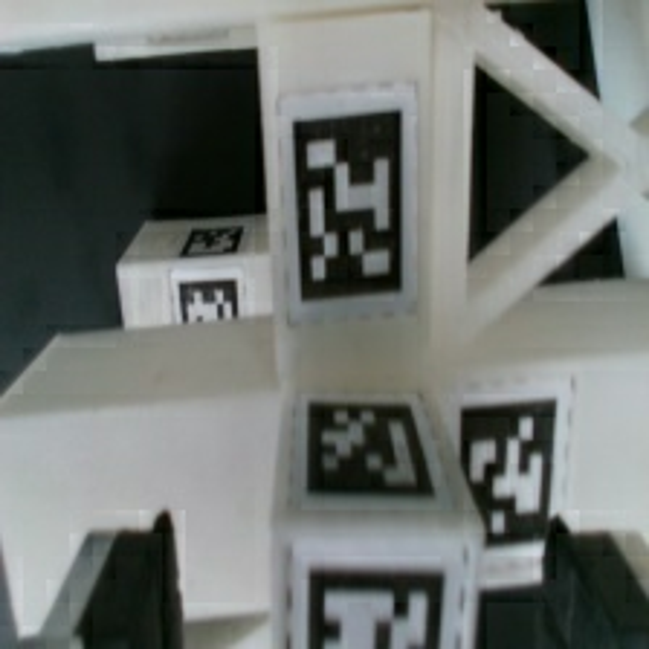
The photo places the surface at <10, 189> at a depth of 0.184 metres.
The estimated depth of the surface at <21, 615> from the camera is 0.101 metres.
The surface at <395, 467> and the surface at <444, 505> sit about 0.009 metres from each other.
The camera is separated from the X-braced seat @ <537, 146> by 0.182 metres.
Given the surface at <392, 186> and the surface at <85, 262>, the farther one from the lens is the surface at <85, 262>.
In this photo, of the surface at <444, 505> and the surface at <230, 346>, the more distant one is the surface at <230, 346>.
distance from the X-braced seat @ <537, 146> to the surface at <85, 262> is roughly 0.185 metres
The surface at <392, 186> lies at a distance from the surface at <230, 346> of about 0.044 metres.
